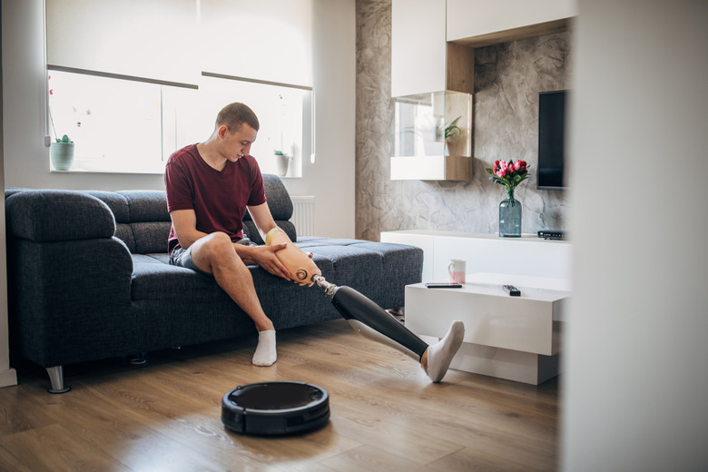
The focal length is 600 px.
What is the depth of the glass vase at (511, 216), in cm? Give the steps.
Opposite edges: (510, 190), (510, 237)
Physical size: about 31.1 cm
Size in the image = 237 - 190 = 47 px
Distance from the camera = focal length * physical size / size in the image = 600 * 31.1 / 47 = 397.0 cm
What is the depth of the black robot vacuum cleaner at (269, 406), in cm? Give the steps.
Opposite edges: (221, 408), (330, 408)
Physical size: about 30.6 cm
Size in the image = 330 - 221 = 109 px
Distance from the camera = focal length * physical size / size in the image = 600 * 30.6 / 109 = 168.4 cm
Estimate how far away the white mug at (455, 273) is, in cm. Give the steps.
Opposite edges: (457, 259), (457, 283)
Physical size: about 10.3 cm
Size in the image = 283 - 259 = 24 px
Distance from the camera = focal length * physical size / size in the image = 600 * 10.3 / 24 = 257.5 cm
